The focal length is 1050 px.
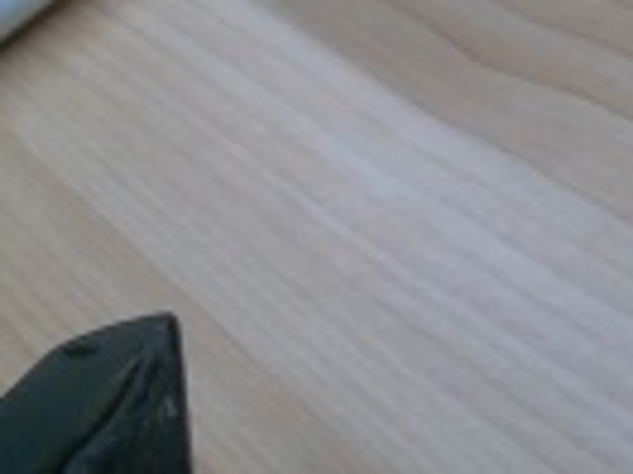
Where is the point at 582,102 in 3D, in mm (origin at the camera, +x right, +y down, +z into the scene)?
(48, -24, 185)

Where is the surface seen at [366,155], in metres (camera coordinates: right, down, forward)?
(0.009, -0.014, 0.184)

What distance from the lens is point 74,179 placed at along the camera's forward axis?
189 mm

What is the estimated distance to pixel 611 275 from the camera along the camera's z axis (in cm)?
16.4

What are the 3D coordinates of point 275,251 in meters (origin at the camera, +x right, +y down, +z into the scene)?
(-0.006, 0.003, 0.175)

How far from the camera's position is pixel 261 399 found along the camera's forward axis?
160 millimetres

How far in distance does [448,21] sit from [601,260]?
60 millimetres

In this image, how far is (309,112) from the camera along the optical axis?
0.19 metres

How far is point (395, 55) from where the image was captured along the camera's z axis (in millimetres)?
197

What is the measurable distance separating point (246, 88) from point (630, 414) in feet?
0.30

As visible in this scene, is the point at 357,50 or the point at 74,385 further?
the point at 357,50

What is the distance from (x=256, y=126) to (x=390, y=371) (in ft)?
0.18

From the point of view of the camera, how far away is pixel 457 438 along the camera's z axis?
6.00 inches

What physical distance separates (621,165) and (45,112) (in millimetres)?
103

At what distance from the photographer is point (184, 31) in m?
0.21

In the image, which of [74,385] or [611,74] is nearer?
[74,385]

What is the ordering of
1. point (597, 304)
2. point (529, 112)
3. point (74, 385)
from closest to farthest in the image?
1. point (74, 385)
2. point (597, 304)
3. point (529, 112)

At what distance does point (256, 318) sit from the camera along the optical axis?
6.62 inches

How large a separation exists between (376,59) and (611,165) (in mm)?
49

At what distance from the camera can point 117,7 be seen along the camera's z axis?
212mm

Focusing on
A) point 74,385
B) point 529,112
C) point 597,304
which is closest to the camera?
point 74,385
